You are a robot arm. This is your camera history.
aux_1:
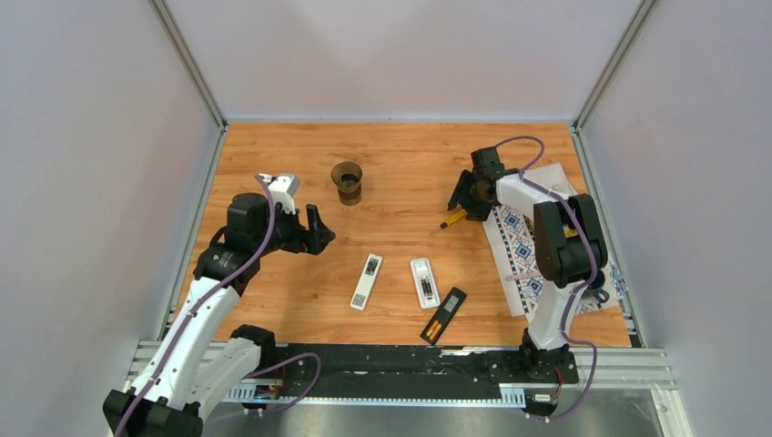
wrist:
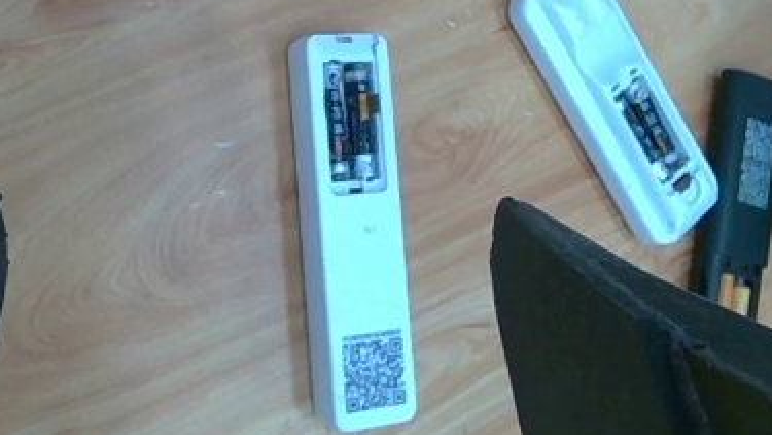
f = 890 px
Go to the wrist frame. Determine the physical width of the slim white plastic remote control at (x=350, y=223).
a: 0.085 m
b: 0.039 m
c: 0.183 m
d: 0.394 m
b
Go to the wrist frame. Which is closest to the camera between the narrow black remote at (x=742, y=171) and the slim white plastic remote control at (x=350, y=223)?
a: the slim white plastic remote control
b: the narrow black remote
a
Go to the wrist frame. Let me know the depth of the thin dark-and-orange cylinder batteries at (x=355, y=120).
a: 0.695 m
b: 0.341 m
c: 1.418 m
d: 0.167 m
b
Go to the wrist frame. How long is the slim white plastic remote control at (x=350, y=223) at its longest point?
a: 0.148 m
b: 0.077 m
a
